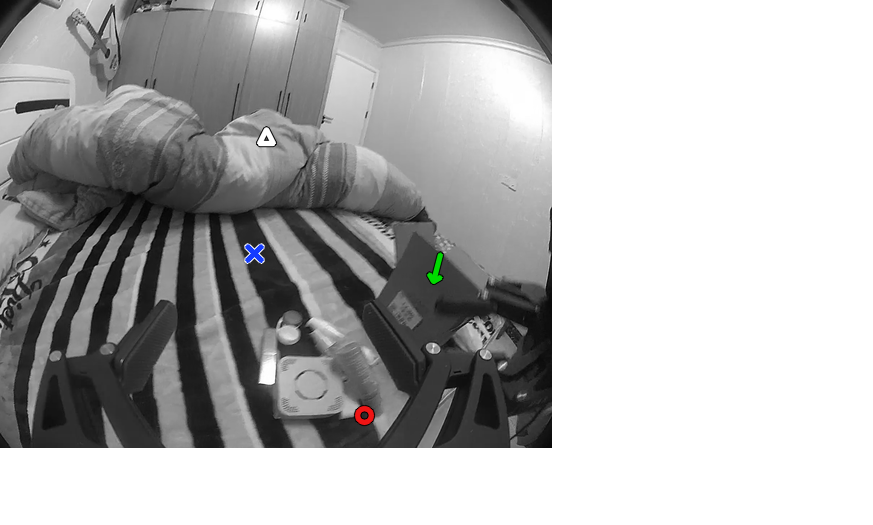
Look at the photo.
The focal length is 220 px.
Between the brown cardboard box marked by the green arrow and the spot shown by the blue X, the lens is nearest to the brown cardboard box marked by the green arrow.
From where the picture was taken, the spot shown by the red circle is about 19 cm away.
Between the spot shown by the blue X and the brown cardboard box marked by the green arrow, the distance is 36 cm.
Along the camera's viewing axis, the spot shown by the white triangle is 67 cm out.
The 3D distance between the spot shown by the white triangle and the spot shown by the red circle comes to 72 cm.
